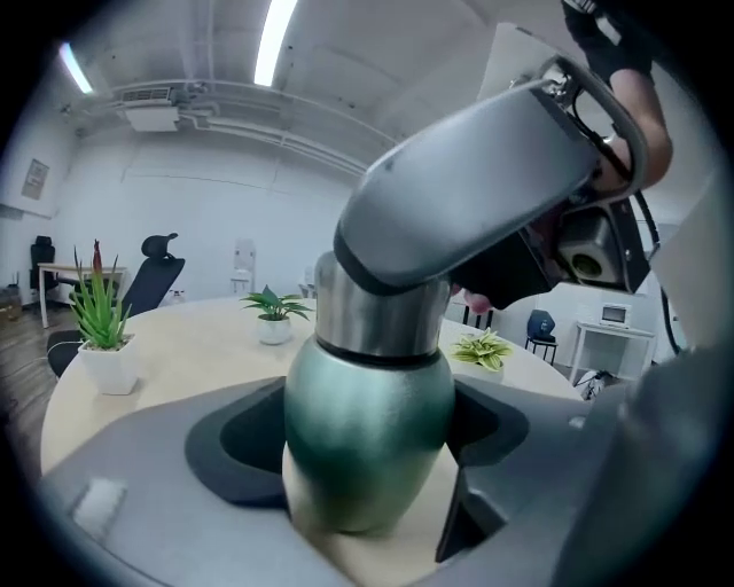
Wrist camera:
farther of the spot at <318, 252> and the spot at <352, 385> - The spot at <318, 252>.
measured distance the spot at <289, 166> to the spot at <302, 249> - 1.37 meters.
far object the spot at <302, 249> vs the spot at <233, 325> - The spot at <302, 249>.
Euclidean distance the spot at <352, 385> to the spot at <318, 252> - 2.79 meters.
